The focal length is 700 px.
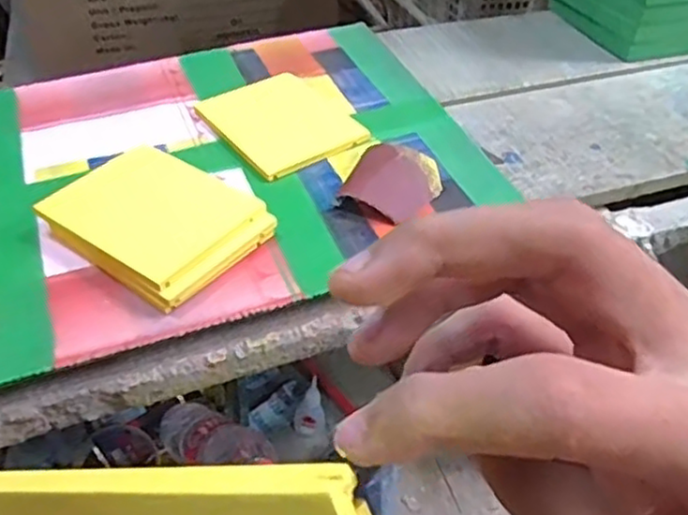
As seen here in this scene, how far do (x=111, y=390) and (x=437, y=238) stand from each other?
0.39 metres

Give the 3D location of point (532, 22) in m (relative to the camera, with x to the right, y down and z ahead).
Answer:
(0.239, -0.298, 0.885)

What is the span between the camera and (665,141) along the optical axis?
25.80 inches

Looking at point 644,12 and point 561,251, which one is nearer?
point 561,251

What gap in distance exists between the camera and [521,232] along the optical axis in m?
0.14

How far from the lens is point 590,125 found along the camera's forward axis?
2.235 ft

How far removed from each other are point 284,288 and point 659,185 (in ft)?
1.15

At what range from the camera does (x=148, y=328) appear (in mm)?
473

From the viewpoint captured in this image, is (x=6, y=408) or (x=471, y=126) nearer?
(x=6, y=408)

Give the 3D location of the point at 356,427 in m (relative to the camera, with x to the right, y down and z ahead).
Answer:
(0.002, 0.032, 0.130)

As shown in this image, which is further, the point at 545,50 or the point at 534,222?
the point at 545,50

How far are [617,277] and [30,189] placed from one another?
0.57m

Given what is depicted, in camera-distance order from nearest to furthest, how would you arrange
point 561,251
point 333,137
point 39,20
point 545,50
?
point 561,251 → point 333,137 → point 545,50 → point 39,20

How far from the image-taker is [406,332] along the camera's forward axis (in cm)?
15.6

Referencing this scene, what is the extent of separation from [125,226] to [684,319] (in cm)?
44.6

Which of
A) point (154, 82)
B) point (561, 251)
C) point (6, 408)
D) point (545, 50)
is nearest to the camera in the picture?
point (561, 251)

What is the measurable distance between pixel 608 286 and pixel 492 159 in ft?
1.69

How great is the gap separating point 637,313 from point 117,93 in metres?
0.68

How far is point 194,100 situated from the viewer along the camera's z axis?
696 millimetres

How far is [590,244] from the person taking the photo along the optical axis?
0.13m

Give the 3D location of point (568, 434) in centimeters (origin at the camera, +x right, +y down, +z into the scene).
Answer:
(3.7, 2.9, 11.4)

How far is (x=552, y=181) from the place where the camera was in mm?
616

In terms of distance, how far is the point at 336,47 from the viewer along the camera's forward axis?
78.1cm
